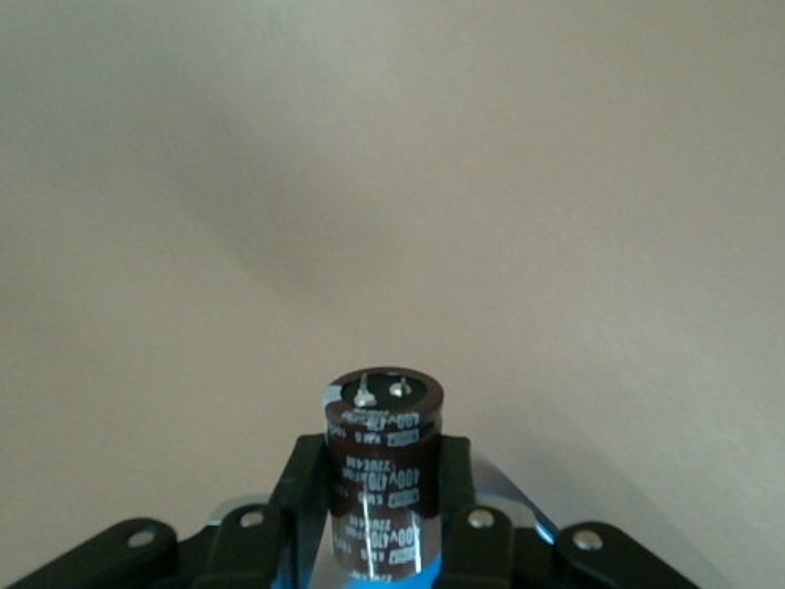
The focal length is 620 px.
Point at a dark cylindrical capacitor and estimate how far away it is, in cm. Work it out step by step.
Location: (385, 412)
Opposite edges: (383, 368), (383, 580)
Apparent size = 580 - 368 = 212 px
True size ≈ 5.2 cm
Distance = focal length * true size / apparent size = 620 * 5.2 / 212 = 15.2 cm
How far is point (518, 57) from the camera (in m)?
0.30
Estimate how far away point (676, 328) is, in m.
0.31
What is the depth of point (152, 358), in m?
0.33
